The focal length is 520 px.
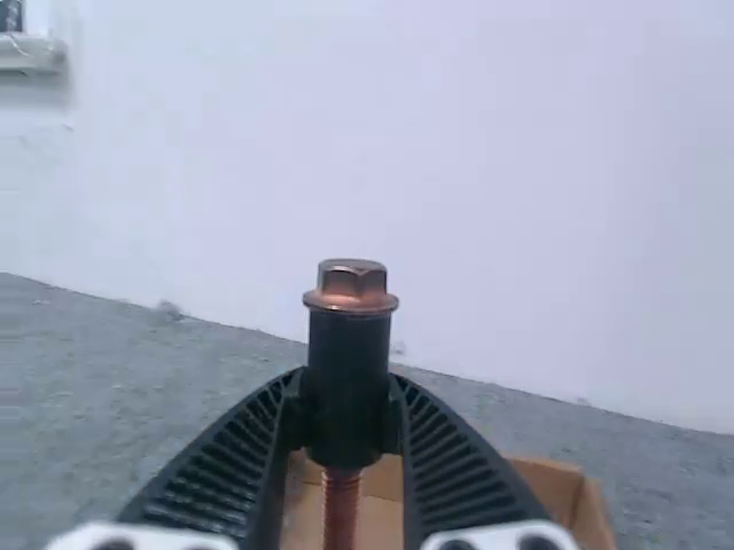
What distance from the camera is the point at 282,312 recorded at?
0.497m

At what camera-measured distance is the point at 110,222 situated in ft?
1.790

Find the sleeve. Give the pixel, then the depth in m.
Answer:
(346, 345), 0.105 m

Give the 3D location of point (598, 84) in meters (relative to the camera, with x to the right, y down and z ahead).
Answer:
(0.157, -0.137, 0.372)

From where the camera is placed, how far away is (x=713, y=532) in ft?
0.916

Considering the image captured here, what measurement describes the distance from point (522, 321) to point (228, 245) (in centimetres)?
28.3

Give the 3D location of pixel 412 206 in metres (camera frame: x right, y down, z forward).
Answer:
(0.028, -0.058, 0.433)

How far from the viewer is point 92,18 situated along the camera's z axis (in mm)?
504

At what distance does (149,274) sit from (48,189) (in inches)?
6.07

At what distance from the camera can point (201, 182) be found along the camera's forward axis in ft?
1.636

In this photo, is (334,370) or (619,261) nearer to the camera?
(334,370)

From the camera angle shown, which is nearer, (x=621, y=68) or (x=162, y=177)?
(x=621, y=68)

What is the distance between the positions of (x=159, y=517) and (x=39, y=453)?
11.45 inches

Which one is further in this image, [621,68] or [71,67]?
[71,67]

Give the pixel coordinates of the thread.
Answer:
(341, 504)

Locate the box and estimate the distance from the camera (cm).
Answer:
(556, 487), 25.3 cm

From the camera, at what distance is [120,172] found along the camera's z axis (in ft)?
1.732

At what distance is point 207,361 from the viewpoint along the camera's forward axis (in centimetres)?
44.0

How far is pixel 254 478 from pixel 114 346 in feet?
1.395

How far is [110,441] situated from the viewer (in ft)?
1.048
